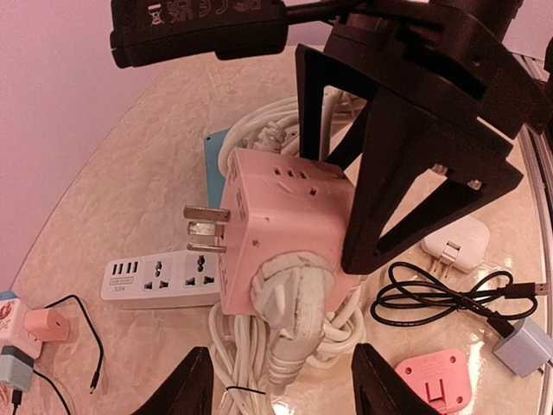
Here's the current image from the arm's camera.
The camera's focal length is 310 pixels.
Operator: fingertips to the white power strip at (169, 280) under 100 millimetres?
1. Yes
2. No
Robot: 2
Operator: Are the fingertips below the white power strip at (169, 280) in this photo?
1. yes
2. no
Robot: 1
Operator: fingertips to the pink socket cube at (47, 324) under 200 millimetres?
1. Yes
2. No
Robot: 2
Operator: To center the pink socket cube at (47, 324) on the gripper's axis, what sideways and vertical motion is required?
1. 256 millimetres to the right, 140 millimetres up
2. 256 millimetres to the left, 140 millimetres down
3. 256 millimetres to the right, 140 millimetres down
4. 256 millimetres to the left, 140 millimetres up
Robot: 2
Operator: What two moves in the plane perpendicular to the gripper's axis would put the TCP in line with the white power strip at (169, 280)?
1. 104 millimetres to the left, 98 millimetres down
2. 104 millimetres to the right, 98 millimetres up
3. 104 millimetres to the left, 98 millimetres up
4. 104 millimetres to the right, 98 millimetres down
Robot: 1
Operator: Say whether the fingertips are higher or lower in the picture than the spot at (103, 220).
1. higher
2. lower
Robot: 2
